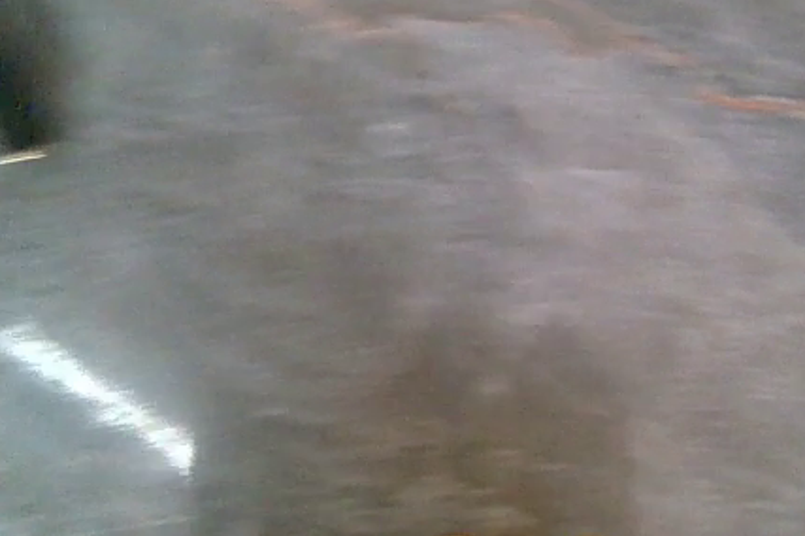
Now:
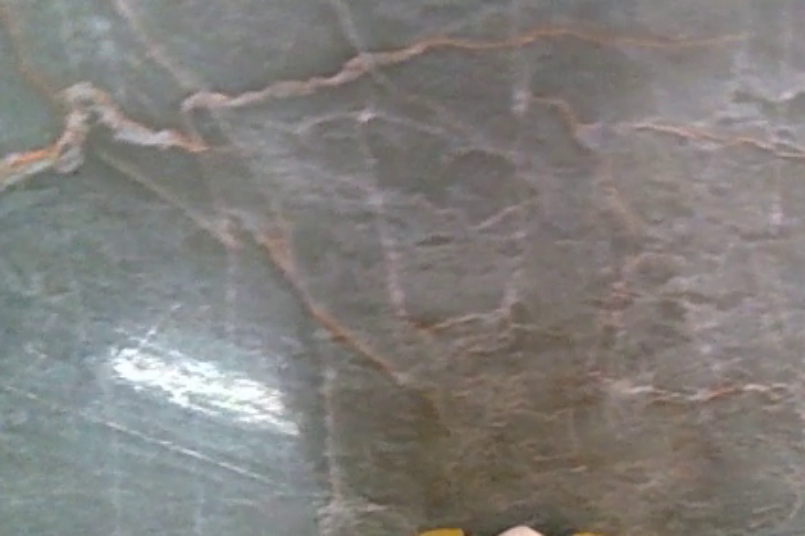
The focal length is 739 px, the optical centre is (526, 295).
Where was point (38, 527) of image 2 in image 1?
[758, 420]
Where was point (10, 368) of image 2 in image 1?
out of view
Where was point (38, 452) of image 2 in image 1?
[801, 354]
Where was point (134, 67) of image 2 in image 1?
out of view
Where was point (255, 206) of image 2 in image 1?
out of view
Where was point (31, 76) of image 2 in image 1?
out of view
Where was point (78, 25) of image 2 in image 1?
out of view
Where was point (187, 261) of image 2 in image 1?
out of view
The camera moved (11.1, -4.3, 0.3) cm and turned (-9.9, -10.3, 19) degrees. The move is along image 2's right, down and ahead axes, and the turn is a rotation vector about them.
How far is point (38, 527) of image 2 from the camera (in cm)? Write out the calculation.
Match in image 1: (758, 420)
Lens distortion: small
Without the rotation = (758, 420) rotated by (9.9, 10.3, -19) degrees = (920, 187)
Parallax in x = 920 − 38 = 882 px
Pixels from centre = 920 − 526 = 394 px
Depth = (focal length × move right − pixels from centre × move ahead) / parallax = (739 × 11.1 − 394 × 0.3) / 882 = (8202.9 − 118.2) / 882 = 8084.7 / 882 = 9.2 cm
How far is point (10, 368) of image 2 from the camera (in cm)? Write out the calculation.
Match in image 1: out of view, so can't triangulate
Depth ≈ 8.5 cm
